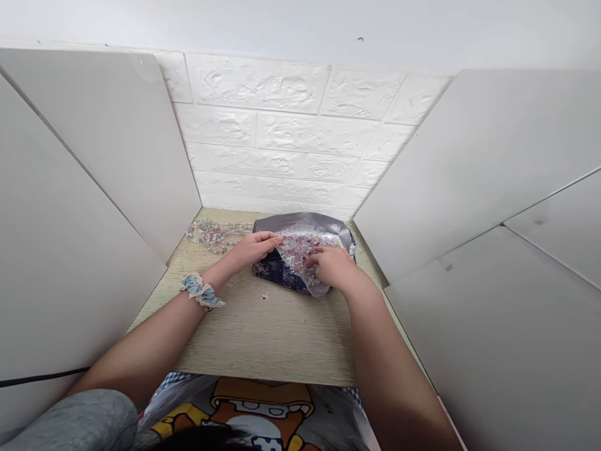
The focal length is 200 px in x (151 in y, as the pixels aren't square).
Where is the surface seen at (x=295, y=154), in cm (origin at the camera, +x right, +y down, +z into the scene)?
(-1.1, -17.7, 38.1)

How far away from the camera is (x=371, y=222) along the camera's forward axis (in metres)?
0.447

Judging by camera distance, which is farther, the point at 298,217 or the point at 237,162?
the point at 298,217

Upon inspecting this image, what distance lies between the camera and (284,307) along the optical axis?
32.2 centimetres

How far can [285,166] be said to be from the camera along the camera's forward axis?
1.316 feet

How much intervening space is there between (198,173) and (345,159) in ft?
0.992

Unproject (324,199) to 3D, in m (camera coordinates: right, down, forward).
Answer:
(0.052, -0.082, 0.486)

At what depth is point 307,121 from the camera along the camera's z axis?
0.331 m

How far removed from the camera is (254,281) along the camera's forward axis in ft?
1.126

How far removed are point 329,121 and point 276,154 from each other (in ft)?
0.361

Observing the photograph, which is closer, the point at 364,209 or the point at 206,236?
the point at 206,236

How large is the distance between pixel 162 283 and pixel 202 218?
0.213 meters

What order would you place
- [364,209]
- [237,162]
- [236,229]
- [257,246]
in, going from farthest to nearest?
[364,209] > [236,229] > [237,162] > [257,246]

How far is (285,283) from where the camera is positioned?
1.113ft

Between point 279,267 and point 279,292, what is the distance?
0.186ft

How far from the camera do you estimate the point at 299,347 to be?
279 millimetres

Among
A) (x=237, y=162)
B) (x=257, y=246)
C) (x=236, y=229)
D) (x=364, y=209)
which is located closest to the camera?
(x=257, y=246)

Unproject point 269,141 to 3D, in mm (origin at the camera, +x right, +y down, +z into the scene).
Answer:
(-58, -198, 353)

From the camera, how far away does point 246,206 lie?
49.1 cm

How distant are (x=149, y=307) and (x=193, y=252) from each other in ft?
0.449

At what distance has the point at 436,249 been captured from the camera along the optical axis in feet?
0.978

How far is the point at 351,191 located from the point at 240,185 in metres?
0.248
